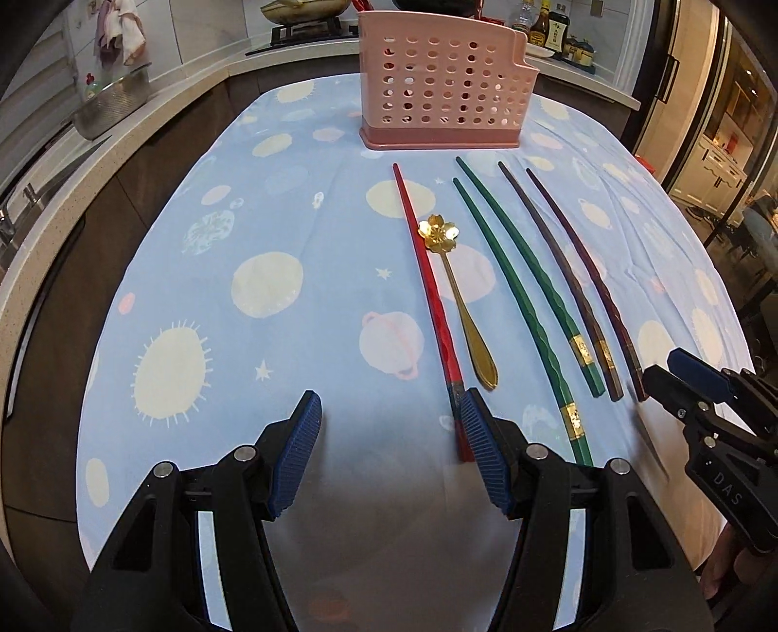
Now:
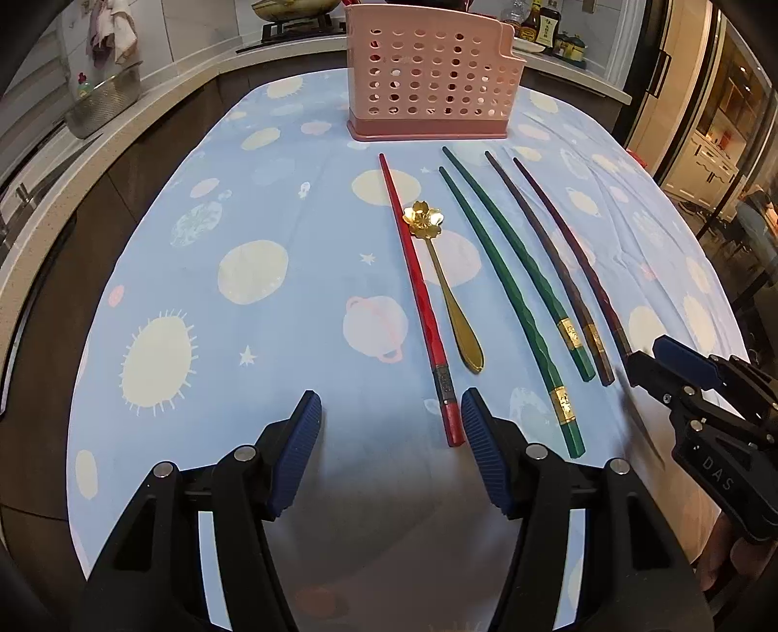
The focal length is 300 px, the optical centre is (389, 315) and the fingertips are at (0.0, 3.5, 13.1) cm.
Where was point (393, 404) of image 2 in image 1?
[409, 419]
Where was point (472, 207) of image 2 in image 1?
[486, 220]
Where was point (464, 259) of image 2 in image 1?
[479, 275]
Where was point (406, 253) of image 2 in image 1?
[422, 267]
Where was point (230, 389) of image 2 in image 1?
[246, 403]
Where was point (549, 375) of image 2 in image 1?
[560, 391]
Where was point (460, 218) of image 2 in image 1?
[474, 231]
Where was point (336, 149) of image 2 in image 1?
[349, 158]
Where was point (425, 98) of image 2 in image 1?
[438, 107]
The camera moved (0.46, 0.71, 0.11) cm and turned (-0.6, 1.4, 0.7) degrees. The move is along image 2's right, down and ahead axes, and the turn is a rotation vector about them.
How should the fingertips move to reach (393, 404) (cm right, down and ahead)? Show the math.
Same point in image 1: (409, 419)
Lens distortion: too large to triangulate
Depth by eye ~ 13.7 cm
Right of the camera = (x - centre x) * depth / focal length = (393 - 389) * 13.7 / 300 = 0.2 cm
Down from the camera = (y - centre y) * depth / focal length = (404 - 315) * 13.7 / 300 = 4.1 cm
Offset = (right, down, depth) - fingertips = (0.2, 4.1, 13.7) - (0.0, 3.5, 13.1) = (0.2, 0.6, 0.6) cm
Between the fingers? yes
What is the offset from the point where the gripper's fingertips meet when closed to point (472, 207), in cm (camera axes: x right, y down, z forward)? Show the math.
Same point in image 1: (486, 220)
Lens distortion: small
With the camera's turn undone = (486, 220) rotated by (0.6, -1.4, -0.7) degrees = (477, 216)
Shift in y = 216 - 207 = 9 px, too small to triangulate
Depth by eye ~ 21.2 cm
Right of the camera ~ 6.3 cm
Down from the camera ~ -8.2 cm
Offset = (right, down, depth) - fingertips = (6.3, -8.2, 21.2) - (0.0, 3.5, 13.1) = (6.3, -11.7, 8.1) cm
Between the fingers? no
